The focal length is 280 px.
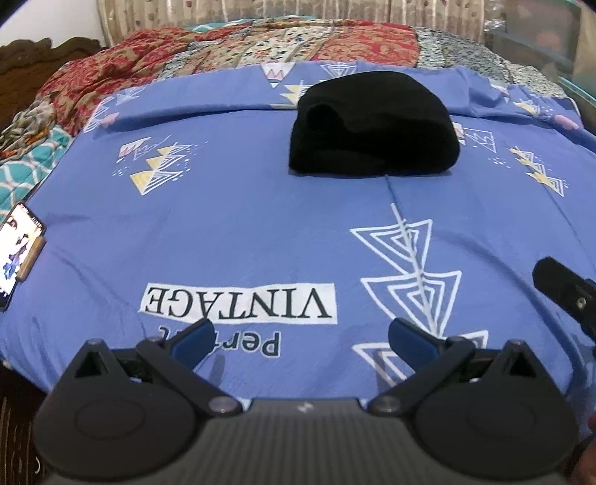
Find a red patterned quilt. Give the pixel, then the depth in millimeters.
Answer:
(186, 55), 589 millimeters

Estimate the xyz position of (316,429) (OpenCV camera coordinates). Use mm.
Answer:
(2, 37, 52)

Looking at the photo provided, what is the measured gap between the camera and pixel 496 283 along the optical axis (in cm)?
19.6

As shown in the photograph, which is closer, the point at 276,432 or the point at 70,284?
the point at 276,432

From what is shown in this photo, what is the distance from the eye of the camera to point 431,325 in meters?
0.182

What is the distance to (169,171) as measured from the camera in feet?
1.149

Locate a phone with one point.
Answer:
[18, 250]

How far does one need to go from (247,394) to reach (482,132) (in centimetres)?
53.3

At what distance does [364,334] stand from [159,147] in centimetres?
44.2

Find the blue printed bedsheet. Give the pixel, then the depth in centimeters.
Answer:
(260,231), 26.4 centimeters

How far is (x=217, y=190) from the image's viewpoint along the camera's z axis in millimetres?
312

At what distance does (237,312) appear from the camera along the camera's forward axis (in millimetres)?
206

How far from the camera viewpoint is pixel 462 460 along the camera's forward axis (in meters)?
0.037

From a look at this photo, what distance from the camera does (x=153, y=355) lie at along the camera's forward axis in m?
0.078

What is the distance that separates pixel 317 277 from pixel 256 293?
0.050 metres

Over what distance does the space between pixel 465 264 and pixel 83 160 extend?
2.294ft

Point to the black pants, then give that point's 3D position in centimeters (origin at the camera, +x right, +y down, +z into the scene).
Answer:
(375, 124), at (7.6, -14.4, 27.3)

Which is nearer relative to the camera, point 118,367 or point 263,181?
point 118,367

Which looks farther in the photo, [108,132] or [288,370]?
[108,132]

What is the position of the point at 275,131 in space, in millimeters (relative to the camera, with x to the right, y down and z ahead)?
(-48, -199, 412)

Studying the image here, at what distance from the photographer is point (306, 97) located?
33.1 centimetres
